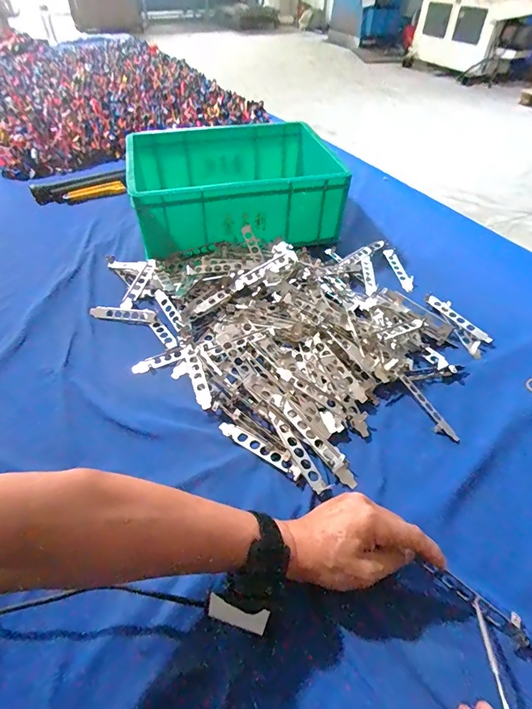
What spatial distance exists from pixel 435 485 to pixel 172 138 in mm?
852

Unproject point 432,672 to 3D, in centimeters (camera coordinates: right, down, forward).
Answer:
(13.9, 26.5, 33.8)

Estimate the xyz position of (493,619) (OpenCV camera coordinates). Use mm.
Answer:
(203, 238, 363)

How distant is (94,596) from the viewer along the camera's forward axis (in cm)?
37.3

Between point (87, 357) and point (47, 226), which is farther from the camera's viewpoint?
point (47, 226)

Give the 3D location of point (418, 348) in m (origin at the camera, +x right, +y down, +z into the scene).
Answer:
(0.223, -0.009, 0.581)

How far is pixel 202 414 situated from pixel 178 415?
3.3cm

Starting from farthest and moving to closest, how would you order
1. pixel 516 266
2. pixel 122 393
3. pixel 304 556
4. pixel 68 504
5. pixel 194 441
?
pixel 516 266
pixel 122 393
pixel 194 441
pixel 304 556
pixel 68 504

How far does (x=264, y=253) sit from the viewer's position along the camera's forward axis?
70.4cm

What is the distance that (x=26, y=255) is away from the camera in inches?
31.27

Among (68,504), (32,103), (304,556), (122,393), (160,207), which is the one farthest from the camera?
(32,103)

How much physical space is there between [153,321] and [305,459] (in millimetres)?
339

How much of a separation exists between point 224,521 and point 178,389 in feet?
0.839

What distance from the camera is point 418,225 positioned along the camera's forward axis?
933 millimetres

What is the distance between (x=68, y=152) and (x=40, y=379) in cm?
84.4

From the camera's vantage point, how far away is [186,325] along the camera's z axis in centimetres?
62.4

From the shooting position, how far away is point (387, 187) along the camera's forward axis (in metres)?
1.054

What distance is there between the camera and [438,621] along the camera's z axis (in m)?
0.364

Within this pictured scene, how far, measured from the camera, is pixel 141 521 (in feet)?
0.923

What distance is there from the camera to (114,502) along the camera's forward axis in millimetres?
272

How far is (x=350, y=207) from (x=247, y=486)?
748mm

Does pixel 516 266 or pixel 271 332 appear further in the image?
pixel 516 266

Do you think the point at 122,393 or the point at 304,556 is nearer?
the point at 304,556
